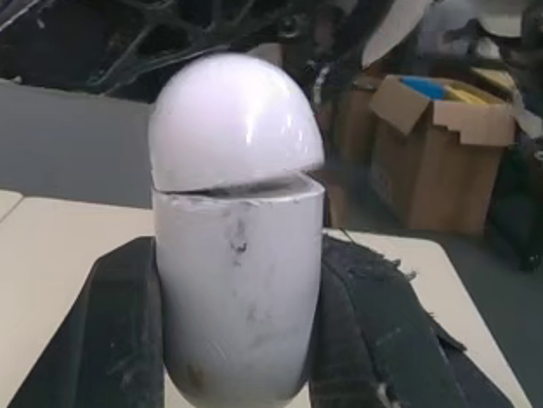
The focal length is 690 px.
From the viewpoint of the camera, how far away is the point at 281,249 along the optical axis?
2.99 inches

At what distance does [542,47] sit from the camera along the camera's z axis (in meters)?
0.254

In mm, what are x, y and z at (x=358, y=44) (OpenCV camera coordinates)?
(18, -33, 145)

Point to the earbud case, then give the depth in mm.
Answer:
(238,285), 76 mm

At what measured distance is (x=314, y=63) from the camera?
142mm

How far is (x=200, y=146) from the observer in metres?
0.077

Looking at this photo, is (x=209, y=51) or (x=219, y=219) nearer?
(x=219, y=219)

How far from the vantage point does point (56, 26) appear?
0.286 ft

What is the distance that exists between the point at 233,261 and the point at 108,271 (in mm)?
17

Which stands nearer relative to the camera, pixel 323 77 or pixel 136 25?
pixel 136 25

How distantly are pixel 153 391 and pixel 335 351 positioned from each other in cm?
2.2

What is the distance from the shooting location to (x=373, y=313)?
7.4cm

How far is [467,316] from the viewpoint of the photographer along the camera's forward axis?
0.381 metres

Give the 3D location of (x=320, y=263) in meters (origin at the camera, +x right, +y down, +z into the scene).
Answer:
(0.006, 0.007, 0.083)

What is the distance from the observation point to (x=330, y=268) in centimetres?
8.3

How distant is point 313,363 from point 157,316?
0.021m

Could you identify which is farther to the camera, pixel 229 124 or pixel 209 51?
pixel 209 51
